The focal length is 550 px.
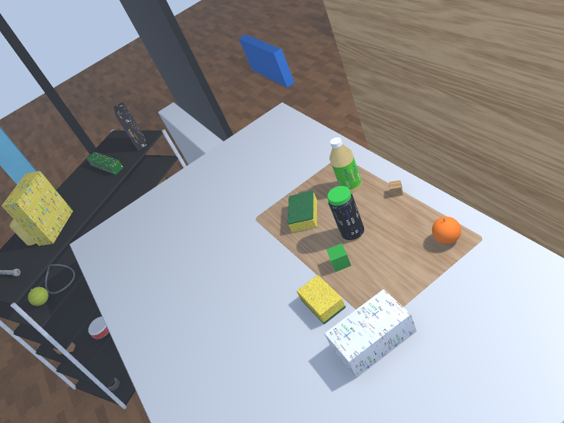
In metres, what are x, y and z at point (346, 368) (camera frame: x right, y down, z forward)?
(0.134, 0.325, 1.137)

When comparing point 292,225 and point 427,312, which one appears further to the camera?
point 292,225

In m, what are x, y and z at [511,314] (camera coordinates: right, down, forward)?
(0.458, 0.206, 1.096)

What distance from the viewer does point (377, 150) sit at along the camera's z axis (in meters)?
2.290

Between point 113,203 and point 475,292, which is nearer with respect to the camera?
point 475,292

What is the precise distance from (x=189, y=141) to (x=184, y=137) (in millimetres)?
86

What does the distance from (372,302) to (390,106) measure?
1028 mm

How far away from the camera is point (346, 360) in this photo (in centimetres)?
108.8

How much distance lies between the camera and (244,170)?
1.780 meters

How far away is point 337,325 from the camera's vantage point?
3.753 ft

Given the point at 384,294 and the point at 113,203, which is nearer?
the point at 384,294

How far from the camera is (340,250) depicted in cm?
132.1

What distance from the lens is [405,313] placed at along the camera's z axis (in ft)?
3.637

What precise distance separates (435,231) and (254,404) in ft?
1.819

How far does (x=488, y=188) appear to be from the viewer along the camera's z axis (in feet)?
5.816

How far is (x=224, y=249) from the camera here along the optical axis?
1533mm

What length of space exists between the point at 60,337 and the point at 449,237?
1.443 m
